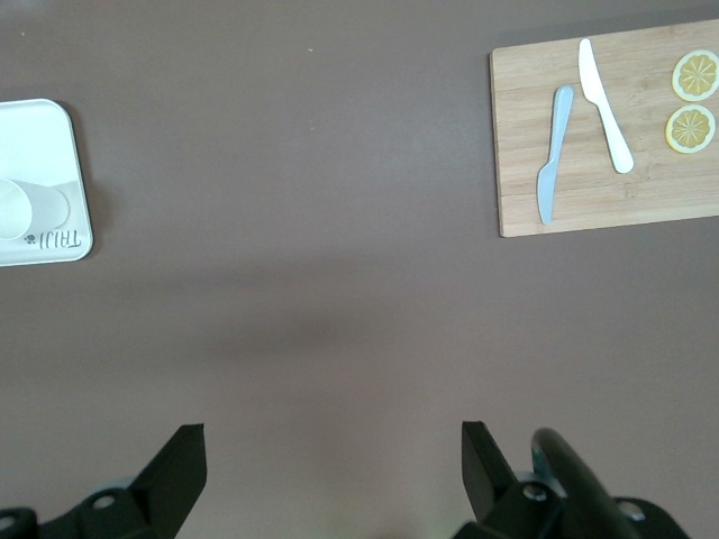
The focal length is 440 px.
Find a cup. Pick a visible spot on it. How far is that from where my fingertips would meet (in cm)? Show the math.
Where the fingertips would meet: pixel (333, 429), depth ~ 16.4 cm
Cup: pixel (34, 208), depth ~ 53.8 cm
Forward = object depth - fingertip depth = 53.8 - 16.4 = 37.4 cm
Right of the fingertips ~ -39.9 cm
Down from the fingertips ~ -13.9 cm
Straight-line distance = sqrt(forward**2 + right**2 + down**2) = sqrt(37.4**2 + (-39.9)**2 + (-13.9)**2) = 56.4 cm
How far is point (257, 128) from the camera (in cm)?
58.1
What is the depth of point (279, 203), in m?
0.597
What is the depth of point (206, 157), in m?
0.590
